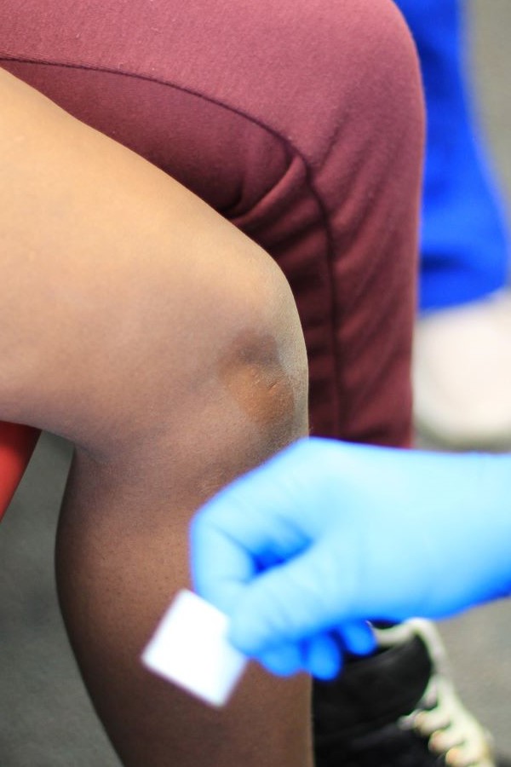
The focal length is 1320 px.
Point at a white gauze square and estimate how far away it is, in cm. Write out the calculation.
Location: (195, 649)
Edges: (170, 605), (226, 702)
Span in the image = √((226 - 170)² + (702 - 605)²) = 112 px
True span ≈ 4.7 cm
Depth = focal length × true span / span in the image = 1320 × 4.7 / 112 = 55.4 cm
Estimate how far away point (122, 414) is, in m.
0.546
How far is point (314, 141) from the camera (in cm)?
63.1
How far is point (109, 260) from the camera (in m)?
0.527
